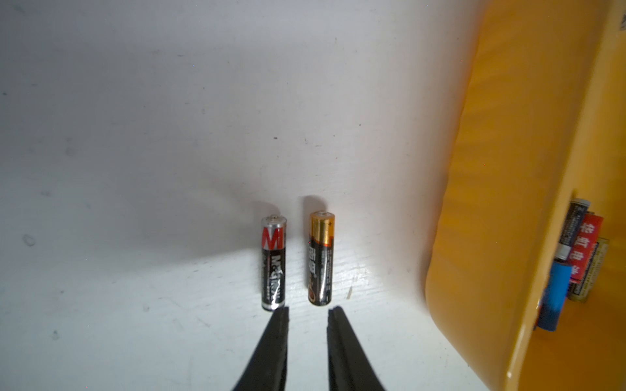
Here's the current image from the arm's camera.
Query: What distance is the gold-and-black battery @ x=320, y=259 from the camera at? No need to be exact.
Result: 12 centimetres
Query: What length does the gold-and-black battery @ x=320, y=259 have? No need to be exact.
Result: 5 centimetres
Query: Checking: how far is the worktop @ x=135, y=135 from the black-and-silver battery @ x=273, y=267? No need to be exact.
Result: 9 centimetres
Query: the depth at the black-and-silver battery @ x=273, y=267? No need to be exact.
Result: 12 centimetres
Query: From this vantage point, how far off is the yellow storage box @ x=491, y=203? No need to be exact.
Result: 10 centimetres
